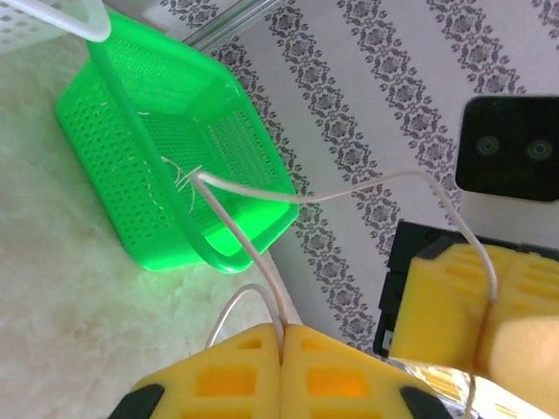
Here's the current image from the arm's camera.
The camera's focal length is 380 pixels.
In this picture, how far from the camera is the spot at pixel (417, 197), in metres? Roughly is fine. Around 0.68 metres.
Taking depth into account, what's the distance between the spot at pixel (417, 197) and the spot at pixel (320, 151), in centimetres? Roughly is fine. About 20 centimetres, straight-line.
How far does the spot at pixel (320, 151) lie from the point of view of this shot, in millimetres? Roughly 732 millimetres.
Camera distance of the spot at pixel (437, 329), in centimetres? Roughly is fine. Its depth is about 10 centimetres.
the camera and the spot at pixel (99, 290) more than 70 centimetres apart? No
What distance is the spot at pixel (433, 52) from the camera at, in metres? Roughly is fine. About 0.66 metres.
